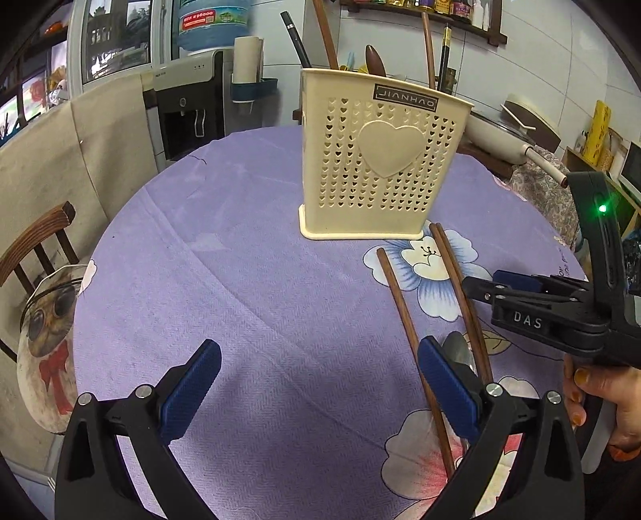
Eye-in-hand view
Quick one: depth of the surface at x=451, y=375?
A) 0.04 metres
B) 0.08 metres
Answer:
B) 0.08 metres
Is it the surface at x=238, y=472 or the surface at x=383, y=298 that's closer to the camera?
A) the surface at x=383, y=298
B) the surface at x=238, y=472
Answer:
B) the surface at x=238, y=472
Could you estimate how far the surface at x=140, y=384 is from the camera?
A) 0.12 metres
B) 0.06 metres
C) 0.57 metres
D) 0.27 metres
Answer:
A) 0.12 metres
